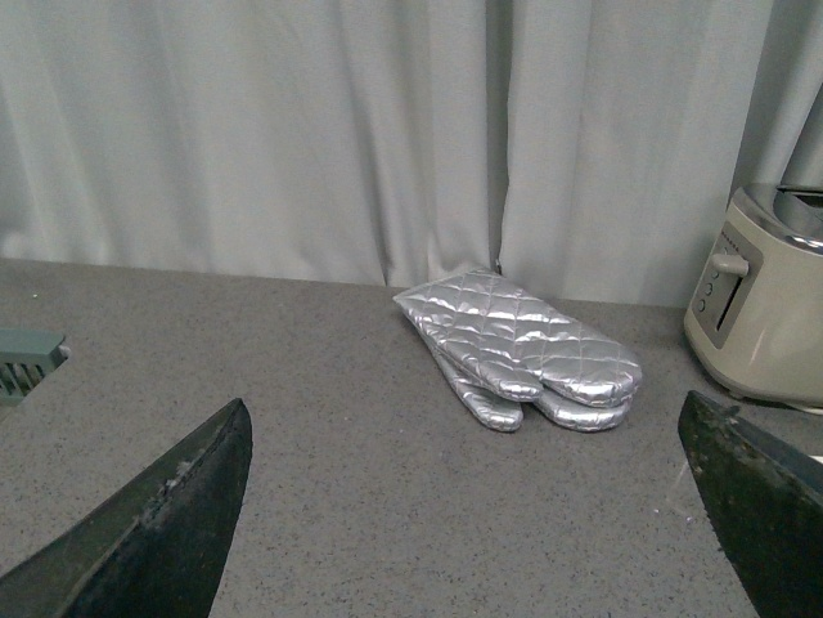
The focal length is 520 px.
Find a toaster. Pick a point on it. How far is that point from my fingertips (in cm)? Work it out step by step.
Where the fingertips would meet: pixel (463, 410), depth ≈ 10.2 cm
Toaster: pixel (752, 322), depth ≈ 48.9 cm
Forward = object depth − fingertip depth = 48.9 − 10.2 = 38.7 cm
Right of the fingertips ≈ 31.8 cm
Down from the fingertips ≈ -1.3 cm
Total distance = √(forward² + right² + down²) = √(38.7² + 31.8² + (-1.3)²) = 50.1 cm
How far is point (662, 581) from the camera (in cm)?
36.6
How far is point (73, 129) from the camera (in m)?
0.624
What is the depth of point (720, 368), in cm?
52.9
